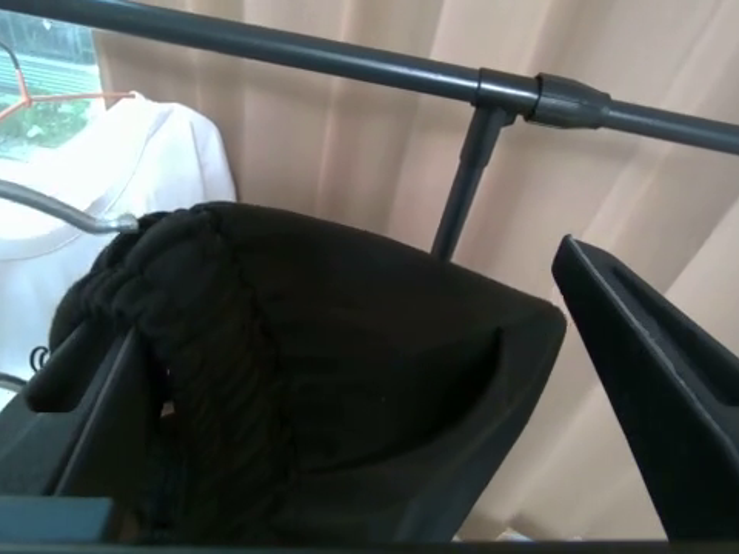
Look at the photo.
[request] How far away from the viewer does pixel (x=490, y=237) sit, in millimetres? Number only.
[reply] 695
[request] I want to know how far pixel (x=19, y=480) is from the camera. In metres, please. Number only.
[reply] 0.075
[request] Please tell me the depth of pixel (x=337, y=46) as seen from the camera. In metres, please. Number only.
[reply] 0.344
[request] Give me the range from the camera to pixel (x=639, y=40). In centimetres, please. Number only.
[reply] 50.3
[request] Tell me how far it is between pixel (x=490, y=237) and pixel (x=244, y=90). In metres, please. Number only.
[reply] 0.373
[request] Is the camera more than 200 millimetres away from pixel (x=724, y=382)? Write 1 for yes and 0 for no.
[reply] 0
